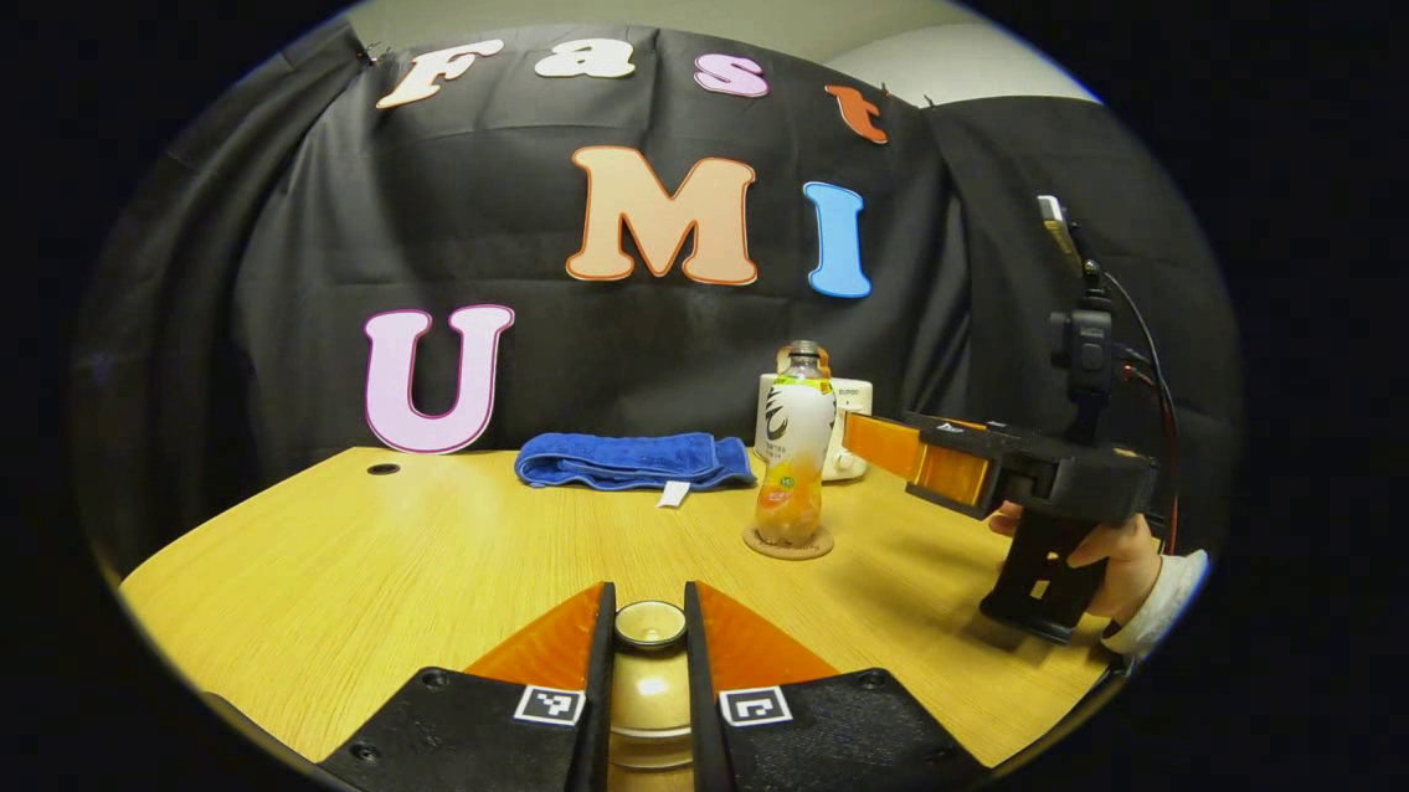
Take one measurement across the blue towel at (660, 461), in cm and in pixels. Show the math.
Physical size ≈ 39.2 cm
Endpoints: (515, 462), (749, 461)
Size in pixels = sqrt((749 - 515)^2 + (462 - 461)^2) = 234 px
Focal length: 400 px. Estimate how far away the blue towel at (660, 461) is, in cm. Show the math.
Distance = focal length * physical size / size in pixels = 400 * 39.2 / 234 = 67.0 cm
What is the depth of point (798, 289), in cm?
84.9
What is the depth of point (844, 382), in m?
0.579
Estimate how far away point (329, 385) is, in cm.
68.0
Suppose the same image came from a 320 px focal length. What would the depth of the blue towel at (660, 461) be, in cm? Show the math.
Distance = focal length * physical size / size in pixels = 320 * 39.2 / 234 = 53.6 cm
